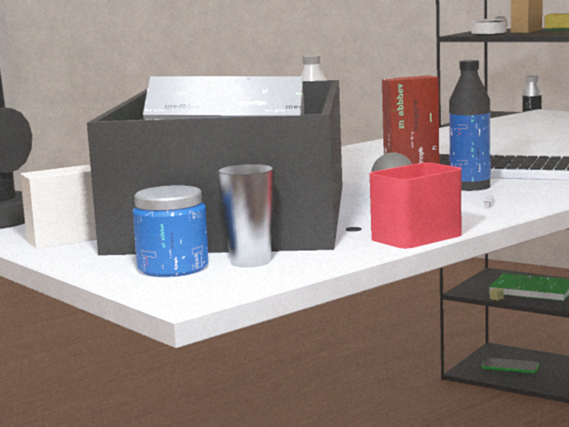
(1) How far is the bin at (415, 205) from where the picture was taken?
Solution: About 1.34 meters.
(2) How far is point (146, 254) from where the picture was taken?
Solution: About 1.27 meters.
(3) How far is the box at (59, 206) from where the picture was taken?
Solution: About 1.43 meters.
(4) How far is the bottle at (470, 128) from where the picture was taken?
Solution: About 1.64 meters.
(5) How far is point (92, 153) from where the picture was taken?
Solution: About 1.35 meters.
(6) How far is point (84, 158) from where the picture was taken?
Solution: About 5.11 meters.
(7) i need the depth for point (414, 93)
Solution: About 1.68 meters.
